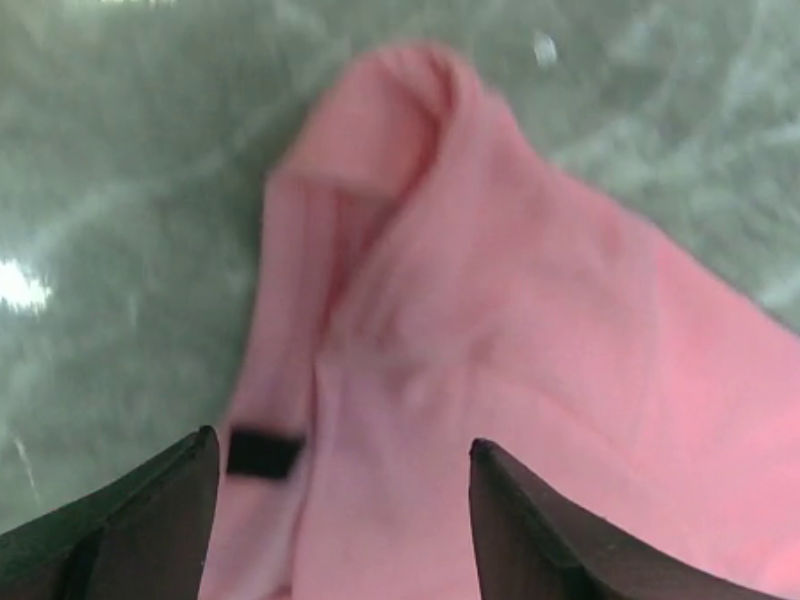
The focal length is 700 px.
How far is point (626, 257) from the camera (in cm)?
21.1
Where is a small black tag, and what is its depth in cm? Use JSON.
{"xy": [259, 454], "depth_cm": 20.0}
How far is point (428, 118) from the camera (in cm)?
17.5
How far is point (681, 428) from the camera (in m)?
0.246
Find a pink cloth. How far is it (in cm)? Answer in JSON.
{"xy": [453, 294], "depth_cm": 20.7}
